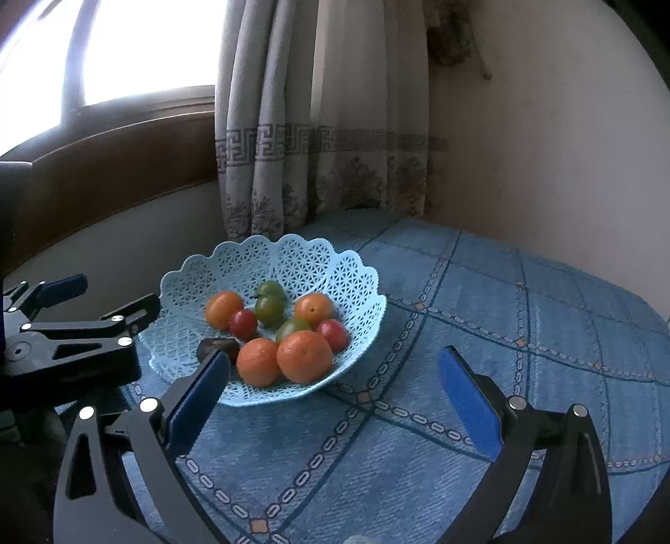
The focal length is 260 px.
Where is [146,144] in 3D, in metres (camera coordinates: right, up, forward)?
(-0.249, 0.176, 0.244)

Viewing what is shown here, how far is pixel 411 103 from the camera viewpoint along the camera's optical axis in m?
0.59

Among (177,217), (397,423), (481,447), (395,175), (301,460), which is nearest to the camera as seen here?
(481,447)

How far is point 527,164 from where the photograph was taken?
75.9 cm

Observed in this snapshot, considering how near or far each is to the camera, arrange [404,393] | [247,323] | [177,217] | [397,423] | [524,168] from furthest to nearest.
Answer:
[524,168] > [177,217] > [247,323] > [404,393] > [397,423]

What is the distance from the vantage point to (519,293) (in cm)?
29.3

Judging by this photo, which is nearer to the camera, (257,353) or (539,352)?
(257,353)

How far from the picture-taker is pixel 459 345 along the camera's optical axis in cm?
22.7

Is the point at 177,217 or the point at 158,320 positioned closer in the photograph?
the point at 158,320

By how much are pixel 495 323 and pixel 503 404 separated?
8.96 inches

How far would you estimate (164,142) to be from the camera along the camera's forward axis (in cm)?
26.5

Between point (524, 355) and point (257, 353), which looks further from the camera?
point (524, 355)

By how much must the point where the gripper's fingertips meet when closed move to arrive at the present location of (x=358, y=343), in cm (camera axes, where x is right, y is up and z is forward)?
(1.9, -1.6, 6.6)

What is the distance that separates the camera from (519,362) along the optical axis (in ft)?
0.66

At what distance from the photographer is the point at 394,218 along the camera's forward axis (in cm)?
51.6

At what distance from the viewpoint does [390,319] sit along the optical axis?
26.2 cm

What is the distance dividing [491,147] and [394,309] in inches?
39.16

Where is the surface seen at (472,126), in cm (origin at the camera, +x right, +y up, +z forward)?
(58.7, 62.8, 82.9)

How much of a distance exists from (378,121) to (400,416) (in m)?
0.58

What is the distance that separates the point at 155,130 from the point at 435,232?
495 millimetres

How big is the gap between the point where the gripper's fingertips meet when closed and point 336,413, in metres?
0.08

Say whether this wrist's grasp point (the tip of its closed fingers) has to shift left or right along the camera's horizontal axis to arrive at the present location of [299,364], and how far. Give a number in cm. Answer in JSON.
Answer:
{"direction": "left", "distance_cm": 2.4}

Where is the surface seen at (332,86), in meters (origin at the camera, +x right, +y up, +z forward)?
(-0.001, 0.356, 0.389)

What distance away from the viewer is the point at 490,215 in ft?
3.14

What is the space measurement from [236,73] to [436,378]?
0.40 meters

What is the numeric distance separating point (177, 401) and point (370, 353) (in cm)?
18.3

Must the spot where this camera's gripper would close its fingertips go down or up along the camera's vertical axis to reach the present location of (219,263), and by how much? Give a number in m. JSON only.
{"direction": "up", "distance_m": 0.051}
